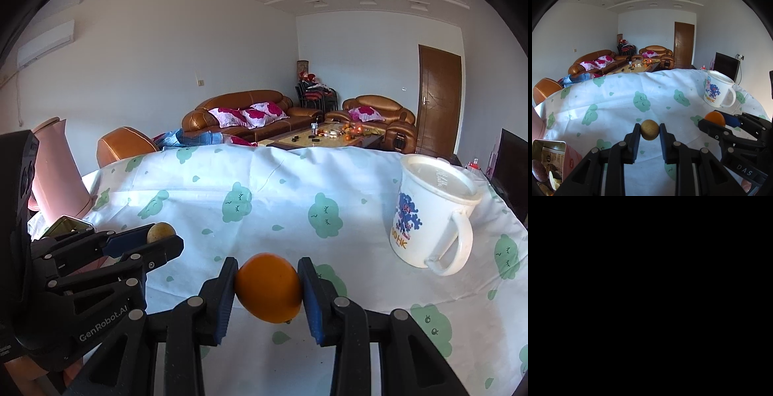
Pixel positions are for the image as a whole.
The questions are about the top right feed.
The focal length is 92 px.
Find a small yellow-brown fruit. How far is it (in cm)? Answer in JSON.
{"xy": [649, 132], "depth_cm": 10.6}
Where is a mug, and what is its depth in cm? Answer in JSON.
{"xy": [717, 90], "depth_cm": 20.7}
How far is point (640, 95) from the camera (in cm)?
26.0
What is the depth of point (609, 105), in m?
0.230
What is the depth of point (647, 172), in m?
0.112
